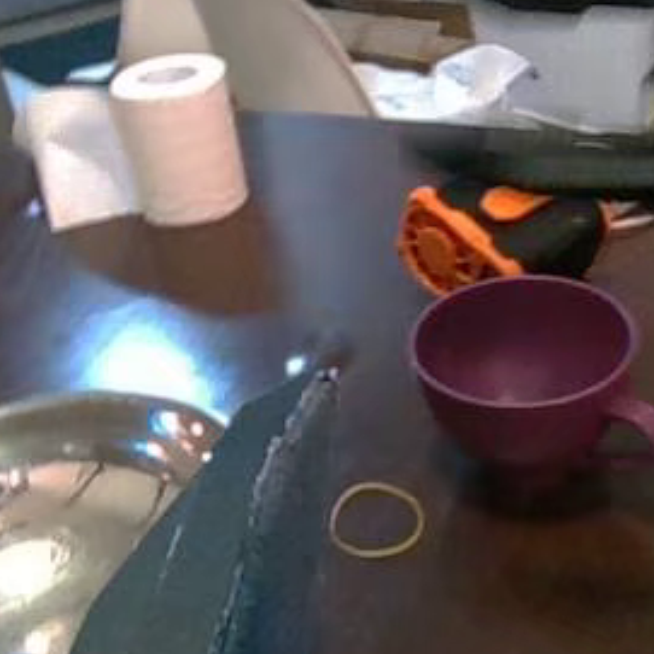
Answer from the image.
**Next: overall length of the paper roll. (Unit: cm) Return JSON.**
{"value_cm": 12}

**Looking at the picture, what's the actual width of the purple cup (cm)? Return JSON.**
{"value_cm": 9}

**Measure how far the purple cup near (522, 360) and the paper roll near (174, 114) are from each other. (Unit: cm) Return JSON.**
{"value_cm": 31}

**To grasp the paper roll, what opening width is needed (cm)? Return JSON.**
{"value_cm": 7}

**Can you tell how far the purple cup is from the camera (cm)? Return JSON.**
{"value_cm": 47}

